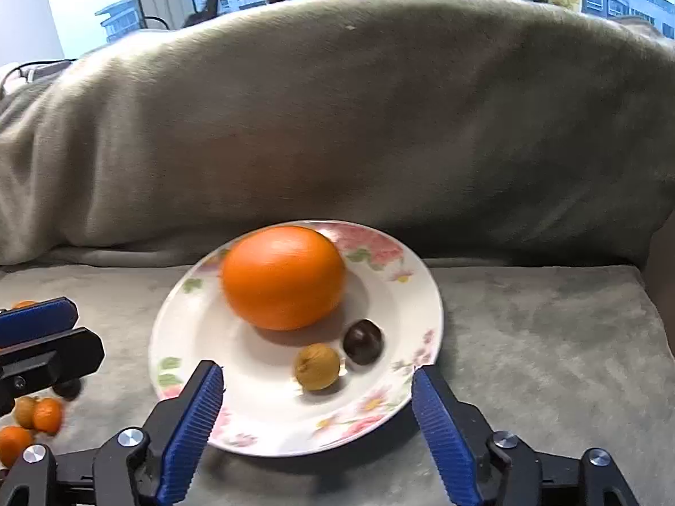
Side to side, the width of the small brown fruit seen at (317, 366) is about 26 mm.
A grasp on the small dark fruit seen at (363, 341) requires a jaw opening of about 24 mm.
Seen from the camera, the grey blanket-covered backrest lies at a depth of 201 mm.
